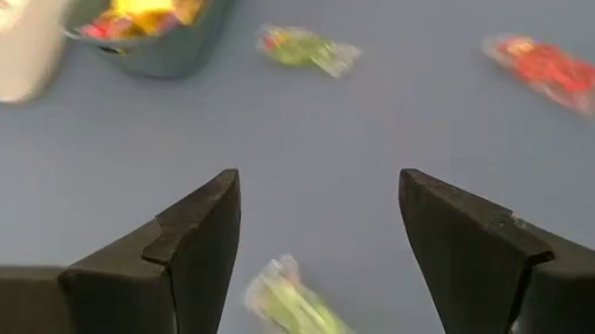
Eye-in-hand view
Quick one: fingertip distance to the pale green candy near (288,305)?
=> 0.113 meters.
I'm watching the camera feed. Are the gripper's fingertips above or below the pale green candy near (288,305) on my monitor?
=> Above.
